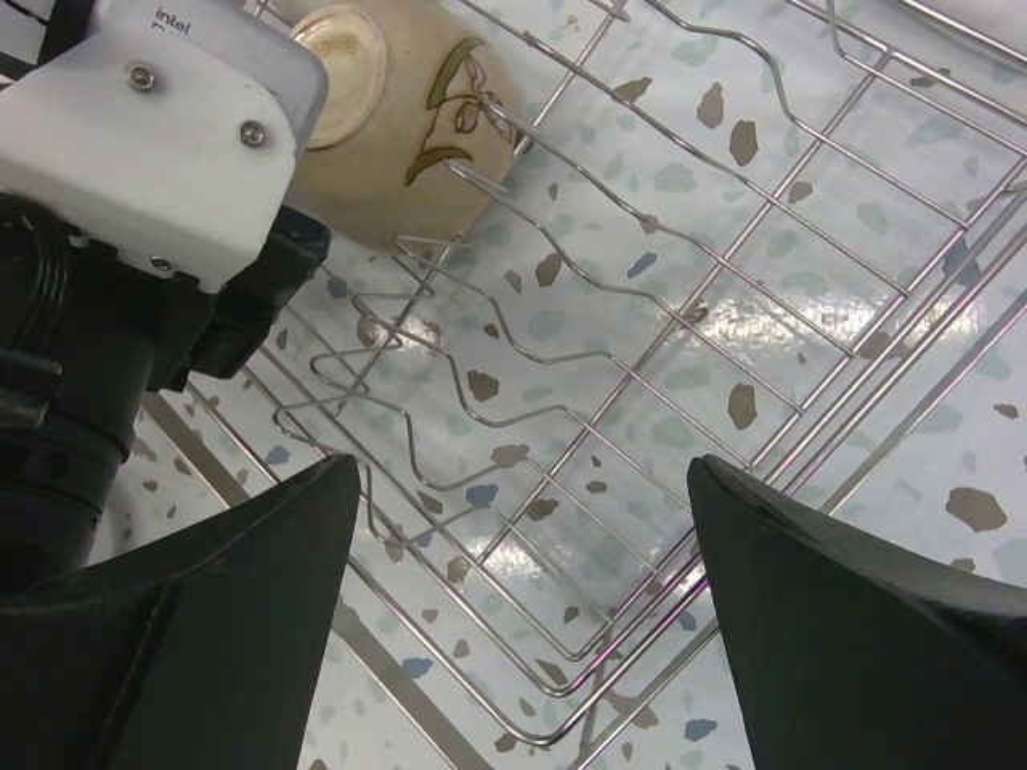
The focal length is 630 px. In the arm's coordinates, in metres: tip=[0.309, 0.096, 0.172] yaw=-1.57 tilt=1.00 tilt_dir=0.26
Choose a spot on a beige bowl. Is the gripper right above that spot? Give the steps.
Beige bowl: at (414, 79)
Going straight down, the gripper lands at: (650, 455)
Error right in the image: about -0.073 m
Error up in the image: about 0.149 m
Image right, in the arm's axes = (cos(yaw), sin(yaw)) = (cos(-1.57), sin(-1.57)) = (0.001, -1.000)
Image up, in the arm's axes = (-sin(yaw), cos(yaw)) = (1.000, 0.001)
Move = error right * image right + error up * image up = -0.073 * (0.001, -1.000) + 0.149 * (1.000, 0.001) = (0.149, 0.073) m
Goal = tip + move = (0.309, 0.096) + (0.149, 0.073) = (0.458, 0.169) m
Length of the move = sqrt(0.149^2 + 0.073^2) = 0.166 m
Lined up (within 0.02 m)? 0.166 >= 0.02, so no
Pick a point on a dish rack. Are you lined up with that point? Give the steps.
Dish rack: at (525, 377)
Going straight down, the gripper lands at: (650, 455)
Error right in the image: about -0.063 m
Error up in the image: about 0.039 m
Image right, in the arm's axes = (cos(yaw), sin(yaw)) = (cos(-1.57), sin(-1.57)) = (0.001, -1.000)
Image up, in the arm's axes = (-sin(yaw), cos(yaw)) = (1.000, 0.001)
Move = error right * image right + error up * image up = -0.063 * (0.001, -1.000) + 0.039 * (1.000, 0.001) = (0.039, 0.063) m
Goal = tip + move = (0.309, 0.096) + (0.039, 0.063) = (0.348, 0.159) m
Length of the move = sqrt(0.039^2 + 0.063^2) = 0.074 m
Lined up (within 0.02 m)? 0.074 >= 0.02, so no
